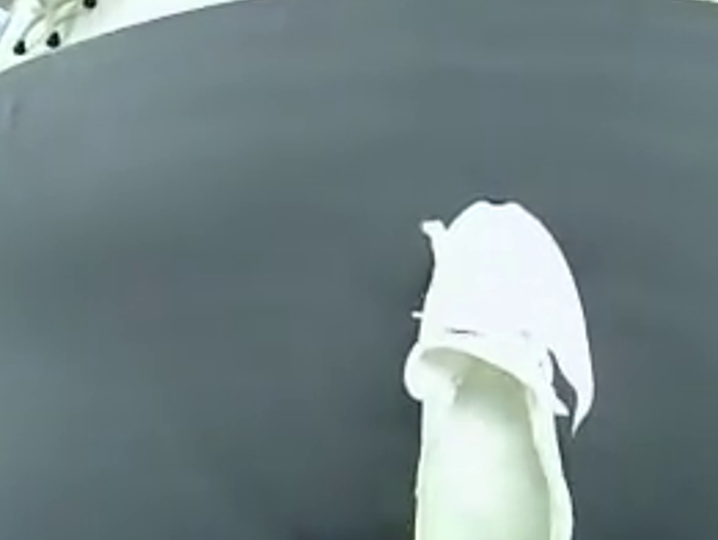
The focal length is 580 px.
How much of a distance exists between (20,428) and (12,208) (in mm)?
259

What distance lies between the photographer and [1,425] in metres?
0.457

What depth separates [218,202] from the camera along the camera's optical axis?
1.621 ft

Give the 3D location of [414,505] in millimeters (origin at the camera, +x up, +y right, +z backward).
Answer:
(-152, 36, -355)

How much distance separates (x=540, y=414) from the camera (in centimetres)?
26.0

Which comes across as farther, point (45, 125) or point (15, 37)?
point (15, 37)

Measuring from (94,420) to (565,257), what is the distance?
0.391m

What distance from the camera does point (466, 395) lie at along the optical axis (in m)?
0.272

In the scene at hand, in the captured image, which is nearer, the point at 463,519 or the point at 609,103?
the point at 463,519

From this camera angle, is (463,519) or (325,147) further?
(325,147)

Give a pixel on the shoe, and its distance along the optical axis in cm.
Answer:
[491, 469], 27.3 cm

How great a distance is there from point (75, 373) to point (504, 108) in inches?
16.90

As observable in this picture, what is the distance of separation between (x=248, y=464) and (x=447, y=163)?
0.276 meters

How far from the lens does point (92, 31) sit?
2.029m

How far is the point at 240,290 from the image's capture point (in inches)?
17.75

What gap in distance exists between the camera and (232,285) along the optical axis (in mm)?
455

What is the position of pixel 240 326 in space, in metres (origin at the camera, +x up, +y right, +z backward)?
(-0.041, -0.090, -0.438)

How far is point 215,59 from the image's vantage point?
581mm
